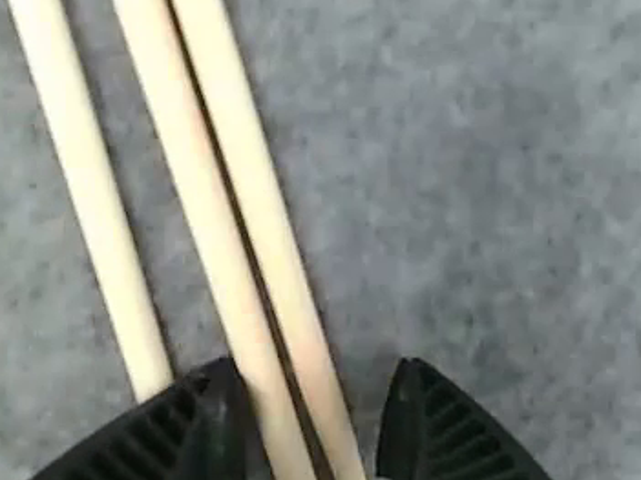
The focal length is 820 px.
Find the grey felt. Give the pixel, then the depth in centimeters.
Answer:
(636, 92), 12.6 centimeters

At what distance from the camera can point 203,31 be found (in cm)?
10.2

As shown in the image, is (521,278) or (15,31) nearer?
(15,31)

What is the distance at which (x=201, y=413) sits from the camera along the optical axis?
10.7 cm

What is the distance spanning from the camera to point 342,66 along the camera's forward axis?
0.111 metres

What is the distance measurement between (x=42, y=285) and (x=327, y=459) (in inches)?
1.99

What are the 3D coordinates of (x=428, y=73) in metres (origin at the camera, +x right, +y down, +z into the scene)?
(0.015, -0.023, 0.115)

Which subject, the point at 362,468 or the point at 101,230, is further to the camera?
the point at 362,468

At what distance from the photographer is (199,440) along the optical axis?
0.106m

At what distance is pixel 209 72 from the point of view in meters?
0.104

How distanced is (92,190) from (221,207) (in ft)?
0.055

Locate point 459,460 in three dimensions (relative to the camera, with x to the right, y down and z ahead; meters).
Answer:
(0.017, 0.028, 0.103)

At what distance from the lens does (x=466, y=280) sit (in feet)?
0.415

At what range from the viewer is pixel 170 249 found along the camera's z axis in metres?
0.110

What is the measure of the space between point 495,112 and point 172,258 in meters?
0.051

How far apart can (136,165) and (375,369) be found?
0.048 m

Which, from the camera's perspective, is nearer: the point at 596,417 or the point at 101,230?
the point at 101,230

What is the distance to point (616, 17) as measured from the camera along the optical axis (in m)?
0.122
